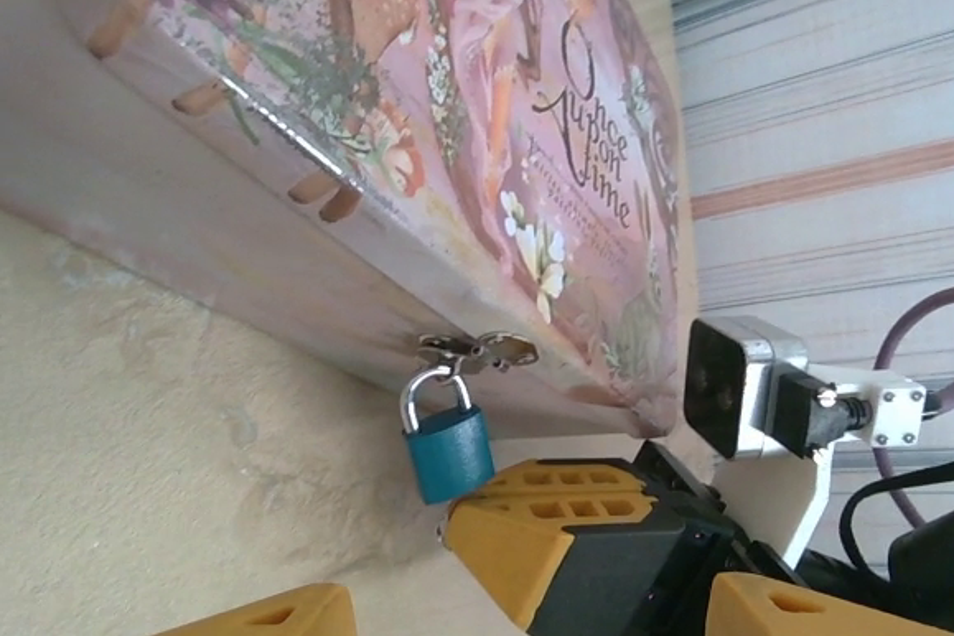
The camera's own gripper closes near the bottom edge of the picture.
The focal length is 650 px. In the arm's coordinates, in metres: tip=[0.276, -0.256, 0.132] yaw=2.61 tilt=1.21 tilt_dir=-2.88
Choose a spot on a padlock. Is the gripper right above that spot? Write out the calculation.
Padlock: at (448, 452)
Going straight down, the gripper lands at: (85, 589)
Error right in the image ≈ 0.058 m
Error up in the image ≈ 0.037 m
Image right, in the arm's axes = (cos(yaw), sin(yaw)) = (cos(2.61), sin(2.61)) = (-0.862, 0.507)
Image up, in the arm's axes = (-sin(yaw), cos(yaw)) = (-0.507, -0.862)
Move = error right × image right + error up × image up = 0.058 × (-0.862, 0.507) + 0.037 × (-0.507, -0.862) = (-0.069, -0.002) m
New position = tip + move = (0.276, -0.256) + (-0.069, -0.002) = (0.207, -0.258) m
Length of the move = √((-0.069)² + (-0.002)²) = 0.069 m
Lined up (within 0.02 m)? 0.069 ≥ 0.02, so no
